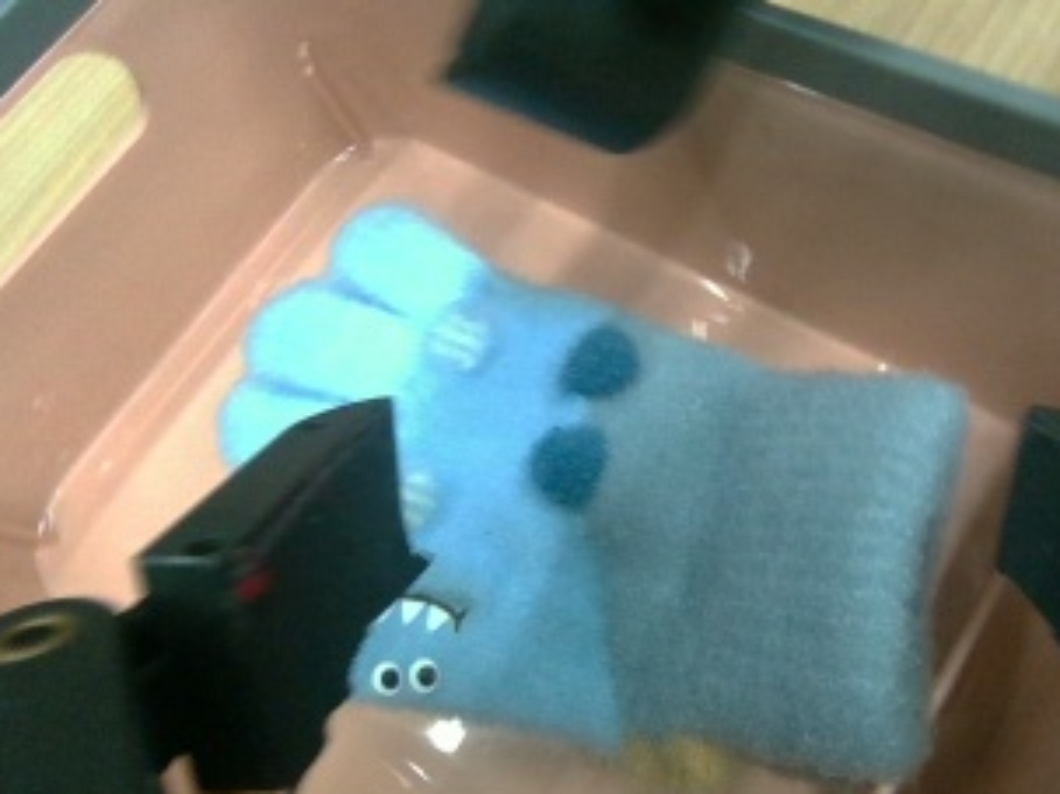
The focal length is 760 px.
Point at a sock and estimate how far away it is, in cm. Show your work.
Position in the image: (676, 501)
Endpoints: (526, 728), (656, 329)
Span in the image = √((656 − 526)² + (728 − 329)²) = 420 px
Actual span ≈ 6.9 cm
Distance = focal length × actual span ÷ span in the image = 760 × 6.9 ÷ 420 = 12.5 cm
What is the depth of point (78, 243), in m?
0.202
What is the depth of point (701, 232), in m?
0.195
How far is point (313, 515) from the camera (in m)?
0.074
